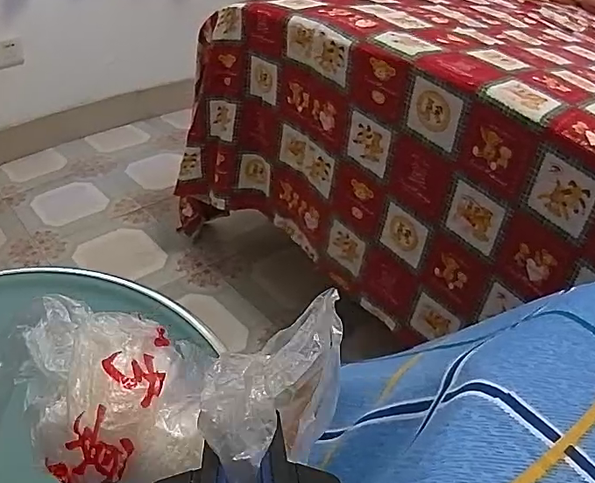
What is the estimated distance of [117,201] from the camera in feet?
4.577

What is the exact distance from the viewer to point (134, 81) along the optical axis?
5.746 ft

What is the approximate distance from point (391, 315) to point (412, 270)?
0.102 meters

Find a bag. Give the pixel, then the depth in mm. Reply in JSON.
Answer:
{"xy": [110, 413], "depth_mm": 120}

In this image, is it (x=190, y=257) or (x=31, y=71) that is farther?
(x=31, y=71)

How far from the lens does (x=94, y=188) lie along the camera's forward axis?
1438 mm

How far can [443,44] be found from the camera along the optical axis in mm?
745

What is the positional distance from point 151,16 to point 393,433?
68.01 inches

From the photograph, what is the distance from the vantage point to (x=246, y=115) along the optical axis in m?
0.984

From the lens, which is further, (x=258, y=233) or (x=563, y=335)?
(x=258, y=233)

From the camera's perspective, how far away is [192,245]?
1265mm

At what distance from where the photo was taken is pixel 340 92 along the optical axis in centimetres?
78.6

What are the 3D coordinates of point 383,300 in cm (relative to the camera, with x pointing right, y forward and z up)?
(14.0, 86.7, -9.4)

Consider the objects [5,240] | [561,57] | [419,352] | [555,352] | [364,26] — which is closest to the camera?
[555,352]

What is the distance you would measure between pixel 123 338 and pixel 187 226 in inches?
44.87

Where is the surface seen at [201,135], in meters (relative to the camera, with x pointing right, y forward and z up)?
(-0.189, 1.062, 0.216)

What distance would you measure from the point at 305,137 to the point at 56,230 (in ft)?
2.424

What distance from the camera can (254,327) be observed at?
3.495 ft
